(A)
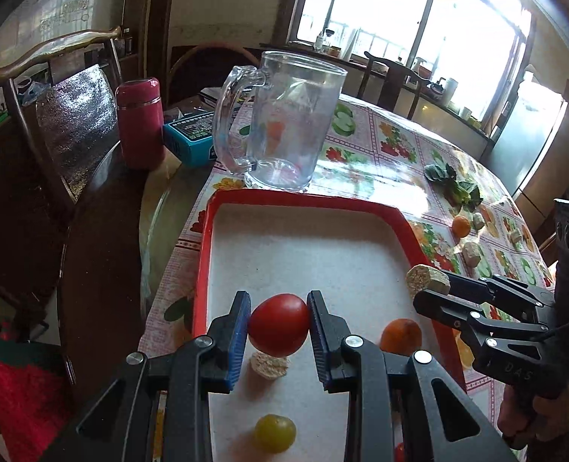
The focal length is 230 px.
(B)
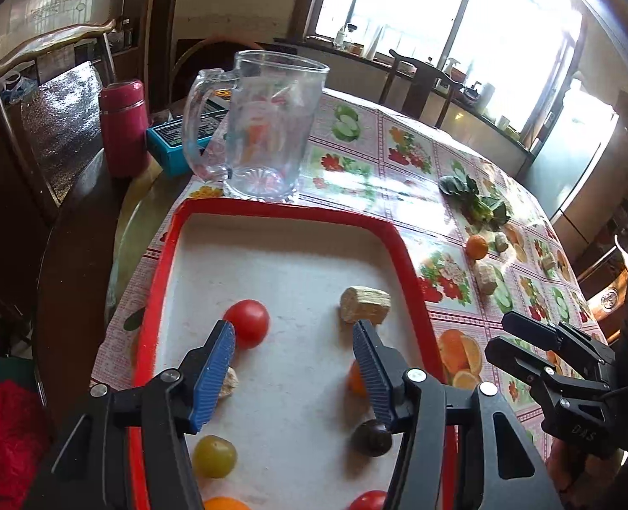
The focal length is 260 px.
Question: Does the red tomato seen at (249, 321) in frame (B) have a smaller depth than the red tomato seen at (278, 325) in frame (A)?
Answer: No

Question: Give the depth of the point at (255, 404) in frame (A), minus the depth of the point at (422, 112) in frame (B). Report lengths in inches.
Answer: -45.1 inches

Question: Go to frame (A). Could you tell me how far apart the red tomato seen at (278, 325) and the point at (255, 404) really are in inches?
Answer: Approx. 3.0 inches

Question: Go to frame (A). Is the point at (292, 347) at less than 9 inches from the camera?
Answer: Yes

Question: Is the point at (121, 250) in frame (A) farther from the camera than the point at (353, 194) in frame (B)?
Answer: No

